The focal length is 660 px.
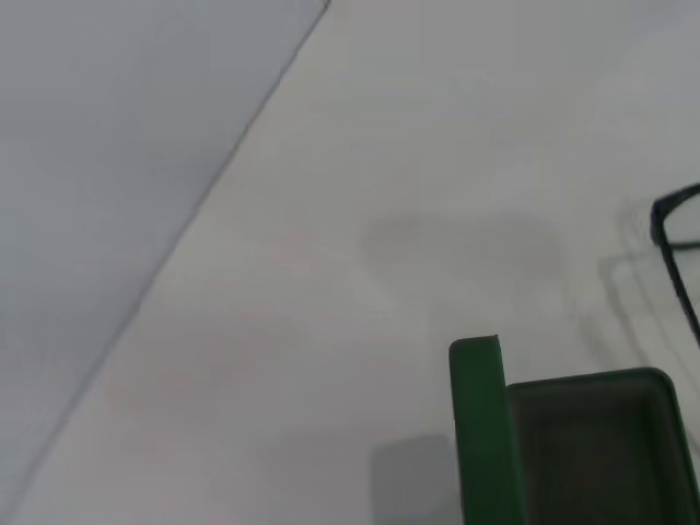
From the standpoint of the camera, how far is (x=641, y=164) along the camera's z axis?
0.36 meters

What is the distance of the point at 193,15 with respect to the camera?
1.152ft

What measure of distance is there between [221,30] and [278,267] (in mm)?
137

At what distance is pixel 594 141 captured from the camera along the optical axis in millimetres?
376

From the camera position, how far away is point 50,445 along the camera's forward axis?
34.8 cm

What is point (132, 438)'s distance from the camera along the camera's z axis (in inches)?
13.38

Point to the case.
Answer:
[569,448]

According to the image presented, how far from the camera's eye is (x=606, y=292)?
0.33 m

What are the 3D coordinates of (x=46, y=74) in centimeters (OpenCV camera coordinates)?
(-12.4, -8.0, 28.1)

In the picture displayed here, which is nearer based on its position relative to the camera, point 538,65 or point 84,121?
point 84,121

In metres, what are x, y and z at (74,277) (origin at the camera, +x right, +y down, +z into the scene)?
(-0.132, 0.006, 0.330)

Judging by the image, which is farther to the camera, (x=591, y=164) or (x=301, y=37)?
(x=301, y=37)

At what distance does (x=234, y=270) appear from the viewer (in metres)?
0.38

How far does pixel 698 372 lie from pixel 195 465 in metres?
0.24

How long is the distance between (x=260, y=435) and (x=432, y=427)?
8.4 cm

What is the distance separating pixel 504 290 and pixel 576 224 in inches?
2.13

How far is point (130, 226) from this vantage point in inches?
14.01

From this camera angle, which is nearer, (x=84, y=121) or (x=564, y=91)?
(x=84, y=121)
